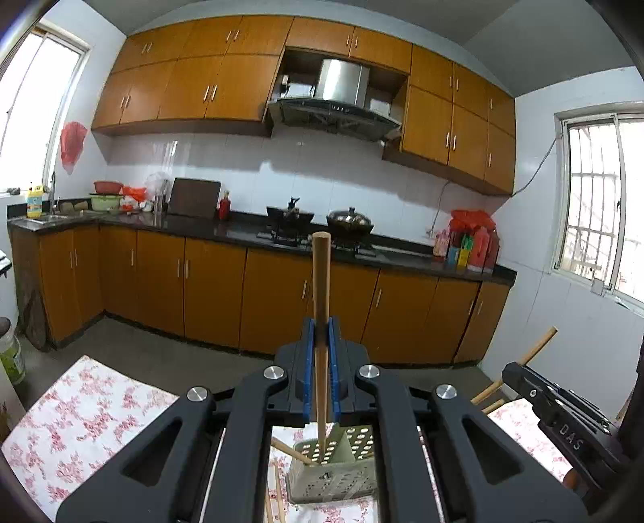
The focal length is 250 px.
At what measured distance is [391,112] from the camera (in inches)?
66.02

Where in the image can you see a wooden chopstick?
(321,290)

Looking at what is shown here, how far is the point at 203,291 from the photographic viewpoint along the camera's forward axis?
53.25 inches

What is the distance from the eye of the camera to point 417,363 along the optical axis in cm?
160.9

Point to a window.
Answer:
(604, 225)

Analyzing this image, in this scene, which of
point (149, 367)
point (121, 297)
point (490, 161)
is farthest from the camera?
point (490, 161)

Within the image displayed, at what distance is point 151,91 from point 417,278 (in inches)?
91.42

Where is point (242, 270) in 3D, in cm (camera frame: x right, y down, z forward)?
(-44.4, 4.7, 134.6)

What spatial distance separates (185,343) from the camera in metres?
1.44

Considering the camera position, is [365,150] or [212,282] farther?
[365,150]

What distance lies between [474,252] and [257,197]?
1748mm

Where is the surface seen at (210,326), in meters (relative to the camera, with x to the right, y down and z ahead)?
(-0.697, 0.407, 1.413)

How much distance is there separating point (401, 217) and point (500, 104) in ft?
4.78

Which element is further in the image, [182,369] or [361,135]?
[361,135]

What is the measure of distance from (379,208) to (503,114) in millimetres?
1495

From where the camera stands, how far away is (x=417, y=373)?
1590 mm

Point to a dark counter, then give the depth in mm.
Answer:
(242, 237), 1358 mm

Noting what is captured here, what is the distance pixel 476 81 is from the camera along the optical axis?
4.434ft

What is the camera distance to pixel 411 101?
1.39 meters

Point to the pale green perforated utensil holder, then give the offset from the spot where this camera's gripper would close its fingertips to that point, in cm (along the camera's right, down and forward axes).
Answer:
(334, 475), offset (1.5, 20.2, 6.8)

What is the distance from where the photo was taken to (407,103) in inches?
54.77
